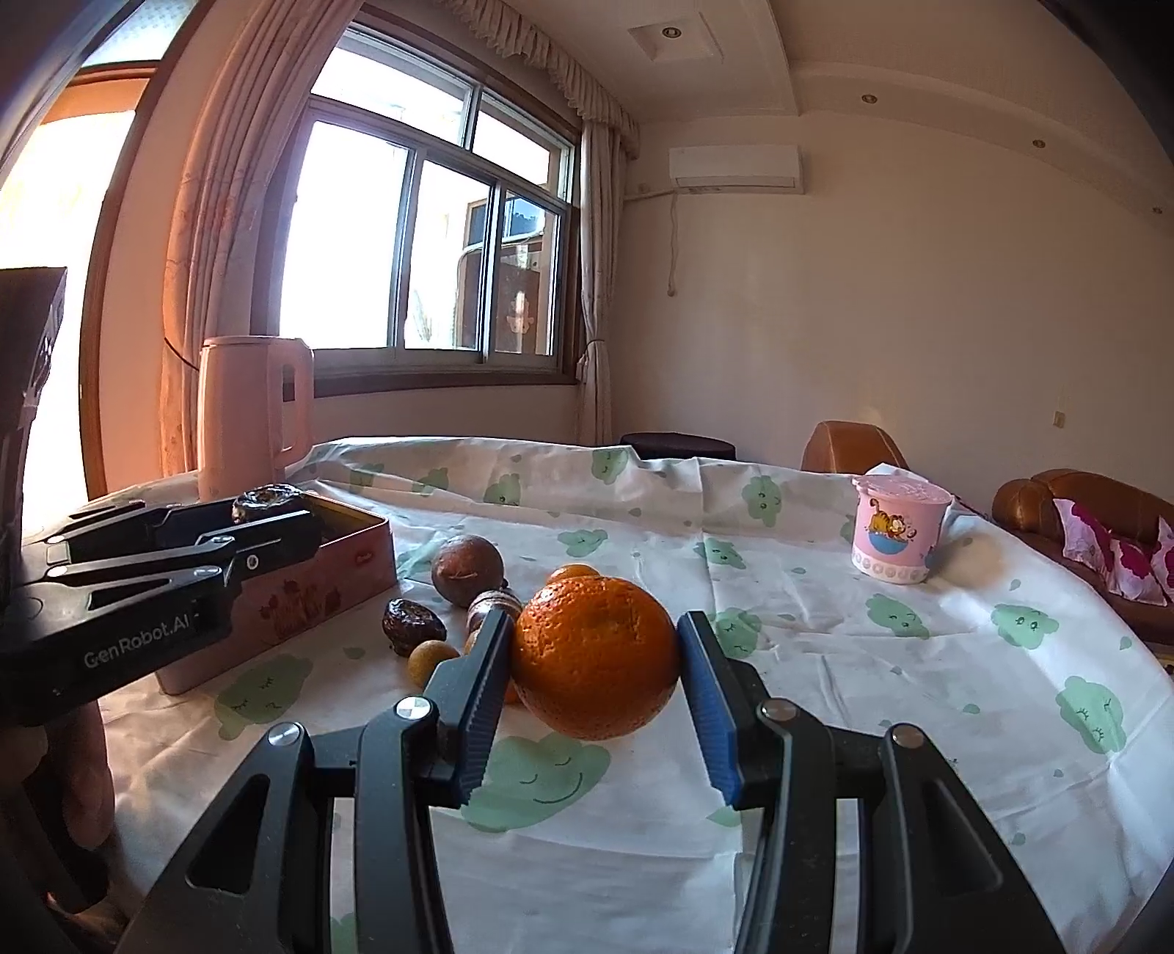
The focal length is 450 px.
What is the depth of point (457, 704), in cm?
7.6
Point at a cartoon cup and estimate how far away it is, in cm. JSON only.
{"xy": [898, 538], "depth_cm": 32.9}
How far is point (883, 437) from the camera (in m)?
1.266
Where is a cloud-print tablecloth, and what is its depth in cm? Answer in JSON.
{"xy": [880, 661], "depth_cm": 22.9}
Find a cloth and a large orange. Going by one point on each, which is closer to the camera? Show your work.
Cloth: pixel (411, 722), depth ≈ 6.8 cm
Large orange: pixel (593, 655), depth ≈ 9.9 cm
Compare the depths: 6.8 < 9.9
Answer: cloth
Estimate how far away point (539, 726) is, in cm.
18.5
